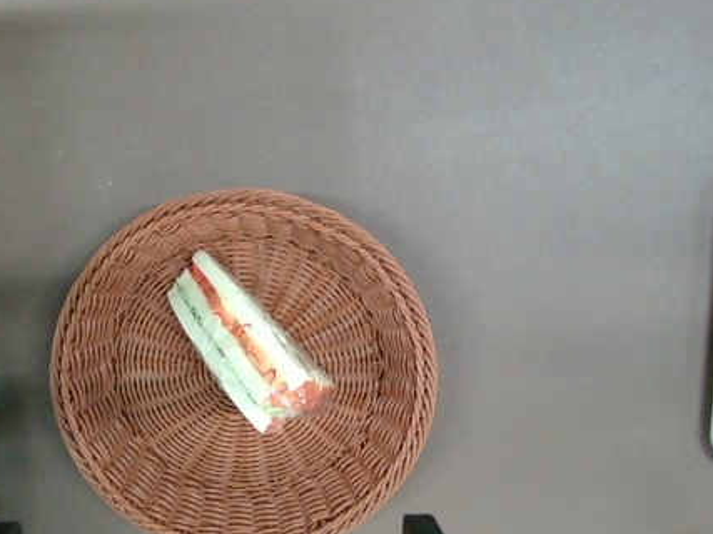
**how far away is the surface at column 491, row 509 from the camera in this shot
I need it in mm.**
It's 574 mm away.

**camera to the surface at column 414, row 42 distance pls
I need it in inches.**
I'd estimate 20.2 in.

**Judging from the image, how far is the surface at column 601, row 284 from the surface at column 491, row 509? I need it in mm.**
The distance is about 218 mm.

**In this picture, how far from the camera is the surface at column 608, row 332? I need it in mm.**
Approximately 562 mm.

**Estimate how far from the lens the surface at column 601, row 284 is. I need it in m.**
0.556 m.

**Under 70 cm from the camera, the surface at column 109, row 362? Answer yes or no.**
Yes

